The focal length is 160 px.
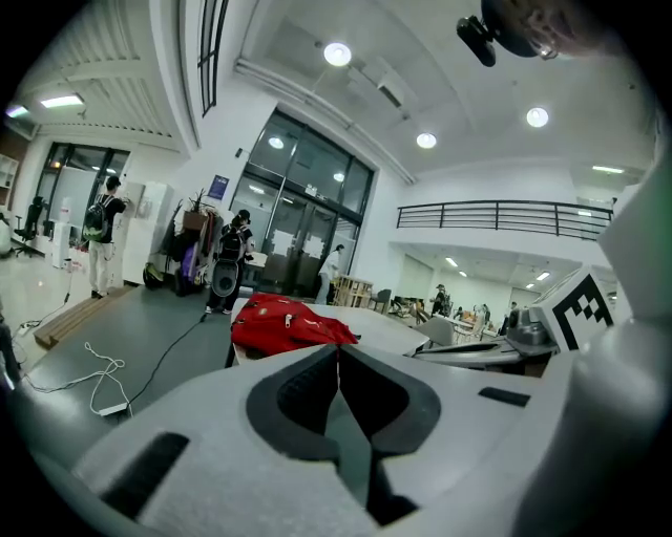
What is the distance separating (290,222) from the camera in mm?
3608

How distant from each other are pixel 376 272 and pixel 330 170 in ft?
10.911

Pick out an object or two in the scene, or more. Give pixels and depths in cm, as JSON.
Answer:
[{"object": "backpack", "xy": [285, 320], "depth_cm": 46.3}]

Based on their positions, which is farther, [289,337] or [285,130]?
[285,130]

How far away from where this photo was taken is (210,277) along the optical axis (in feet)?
8.117

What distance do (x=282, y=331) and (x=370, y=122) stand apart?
16.981 ft

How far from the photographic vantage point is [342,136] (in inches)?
140.16

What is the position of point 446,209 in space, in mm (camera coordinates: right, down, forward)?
(3171, -1691, 3843)

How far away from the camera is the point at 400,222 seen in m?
5.049

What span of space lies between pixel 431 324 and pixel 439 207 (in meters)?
4.042

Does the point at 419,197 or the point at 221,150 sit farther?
the point at 419,197

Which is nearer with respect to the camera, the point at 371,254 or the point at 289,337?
the point at 289,337

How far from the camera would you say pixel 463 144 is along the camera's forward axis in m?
2.835

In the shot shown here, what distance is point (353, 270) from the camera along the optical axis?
15.052 feet

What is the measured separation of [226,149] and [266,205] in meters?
1.430

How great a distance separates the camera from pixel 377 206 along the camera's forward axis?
180.60 inches

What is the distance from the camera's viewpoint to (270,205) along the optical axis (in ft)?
10.781

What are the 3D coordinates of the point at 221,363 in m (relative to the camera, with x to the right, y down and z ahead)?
(-0.968, 0.807, 1.053)
